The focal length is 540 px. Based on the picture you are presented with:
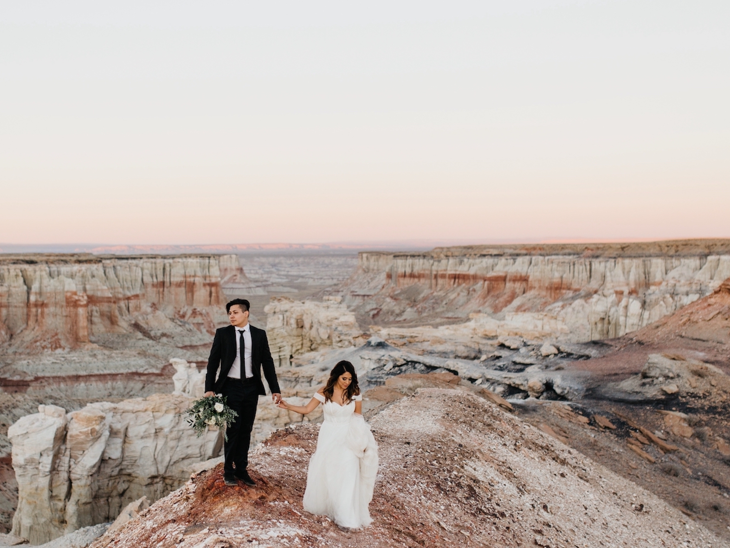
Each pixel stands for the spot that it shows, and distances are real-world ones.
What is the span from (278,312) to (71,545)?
30271mm

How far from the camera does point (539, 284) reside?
65.5 m

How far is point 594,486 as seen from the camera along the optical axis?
41.6ft

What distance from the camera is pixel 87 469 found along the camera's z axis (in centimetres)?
1420

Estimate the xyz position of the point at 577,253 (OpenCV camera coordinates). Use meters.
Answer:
(27.31, -2.43, 75.07)

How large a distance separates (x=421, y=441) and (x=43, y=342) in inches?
1743

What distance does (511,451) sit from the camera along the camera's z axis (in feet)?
40.7

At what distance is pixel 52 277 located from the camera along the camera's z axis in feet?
160

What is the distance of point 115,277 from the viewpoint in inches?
2338

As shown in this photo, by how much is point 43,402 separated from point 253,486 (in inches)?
1489

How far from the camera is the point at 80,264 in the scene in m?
58.6

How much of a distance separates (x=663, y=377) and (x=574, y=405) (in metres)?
5.06

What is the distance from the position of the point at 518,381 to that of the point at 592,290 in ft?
120

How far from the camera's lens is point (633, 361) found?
2911cm

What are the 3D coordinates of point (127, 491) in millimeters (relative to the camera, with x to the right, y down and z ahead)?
(-7216, 6597, 15339)

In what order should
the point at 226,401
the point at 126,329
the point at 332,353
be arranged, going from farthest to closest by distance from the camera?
the point at 126,329 → the point at 332,353 → the point at 226,401

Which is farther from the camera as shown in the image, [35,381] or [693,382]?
[35,381]

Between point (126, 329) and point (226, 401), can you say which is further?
point (126, 329)

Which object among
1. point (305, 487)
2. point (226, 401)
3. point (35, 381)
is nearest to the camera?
point (226, 401)

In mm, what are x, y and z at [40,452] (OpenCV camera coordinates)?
(-8892, 4895, 13611)

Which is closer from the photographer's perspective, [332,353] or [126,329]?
[332,353]

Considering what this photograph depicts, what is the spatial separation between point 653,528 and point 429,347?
22.7 metres

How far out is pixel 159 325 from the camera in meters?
60.7
